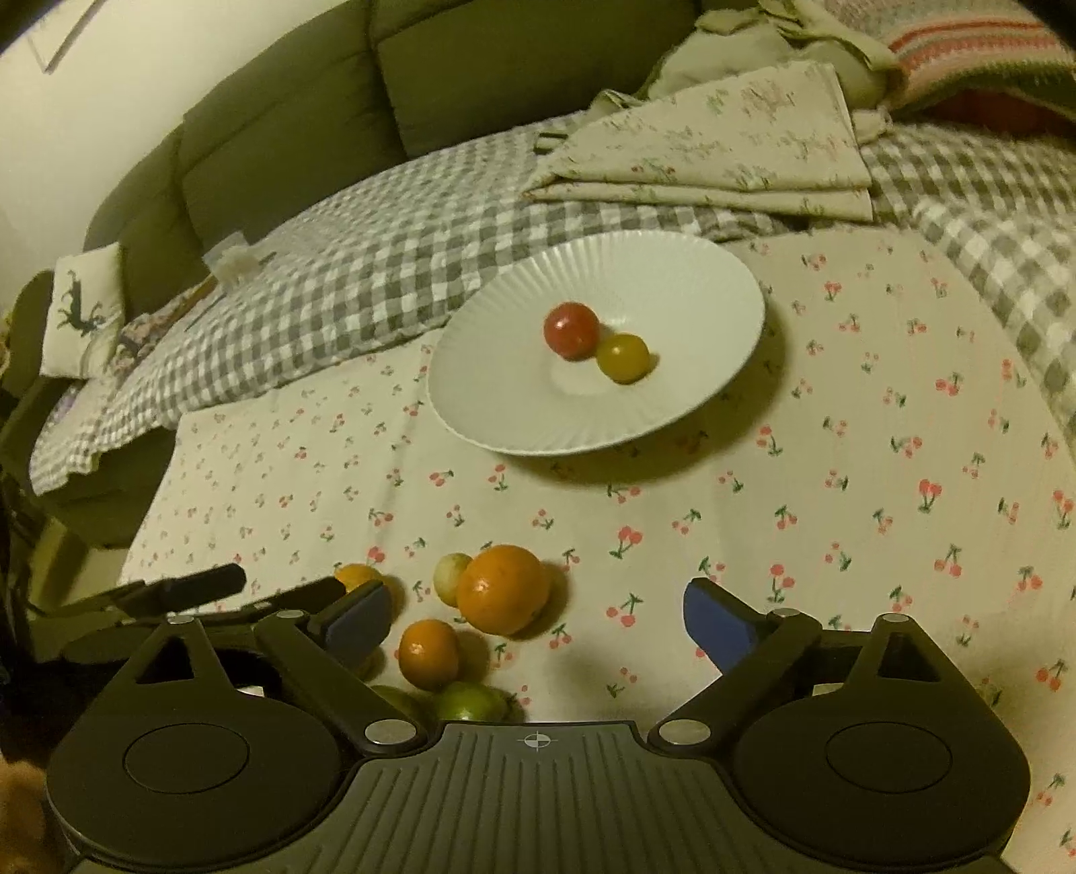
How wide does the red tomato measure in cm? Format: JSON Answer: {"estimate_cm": 3.6}
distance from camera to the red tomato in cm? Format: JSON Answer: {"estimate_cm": 30.9}
